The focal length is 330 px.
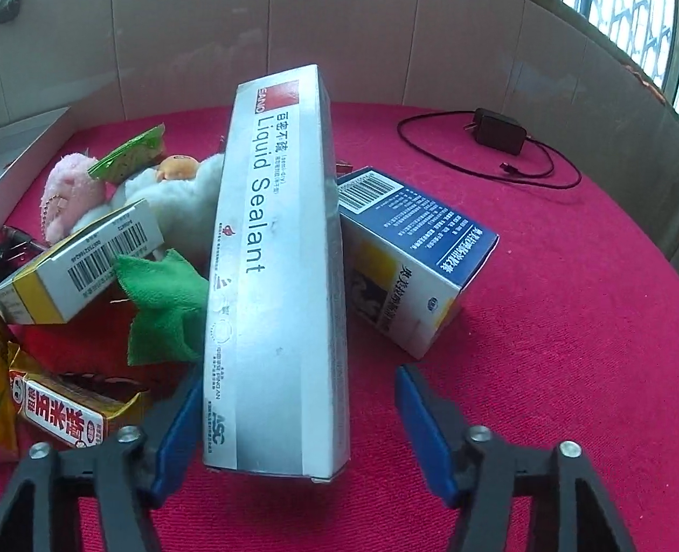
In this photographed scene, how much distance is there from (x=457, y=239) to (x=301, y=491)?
0.392 ft

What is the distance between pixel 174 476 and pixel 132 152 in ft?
0.543

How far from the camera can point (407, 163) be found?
300 mm

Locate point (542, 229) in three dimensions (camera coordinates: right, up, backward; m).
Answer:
(0.182, 0.041, -0.255)

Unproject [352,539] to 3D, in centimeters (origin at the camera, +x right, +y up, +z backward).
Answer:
(0.8, -9.5, -9.3)

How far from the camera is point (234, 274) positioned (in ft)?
0.345

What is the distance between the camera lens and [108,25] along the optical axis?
0.243 meters

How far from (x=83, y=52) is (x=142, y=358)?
0.431 metres

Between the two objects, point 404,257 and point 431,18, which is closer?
point 404,257

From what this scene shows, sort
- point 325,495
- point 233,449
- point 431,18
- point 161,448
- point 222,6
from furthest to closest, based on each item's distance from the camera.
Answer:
point 431,18 > point 222,6 > point 325,495 > point 233,449 > point 161,448

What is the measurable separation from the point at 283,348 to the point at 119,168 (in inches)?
5.81

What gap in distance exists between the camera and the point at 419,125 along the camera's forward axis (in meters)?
0.386

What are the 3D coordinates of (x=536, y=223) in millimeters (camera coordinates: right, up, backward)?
(179, 47, -260)

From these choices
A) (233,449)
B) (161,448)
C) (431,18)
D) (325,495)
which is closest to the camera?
(161,448)

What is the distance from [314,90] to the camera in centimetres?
13.1

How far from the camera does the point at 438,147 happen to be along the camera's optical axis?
0.342 metres

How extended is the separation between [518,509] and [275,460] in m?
0.110

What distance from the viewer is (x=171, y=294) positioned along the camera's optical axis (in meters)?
0.101

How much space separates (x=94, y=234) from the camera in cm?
8.8

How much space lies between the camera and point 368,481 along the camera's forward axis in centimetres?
11.1

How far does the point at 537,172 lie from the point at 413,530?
0.395 meters

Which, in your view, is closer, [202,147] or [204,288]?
[204,288]

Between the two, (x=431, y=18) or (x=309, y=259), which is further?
(x=431, y=18)
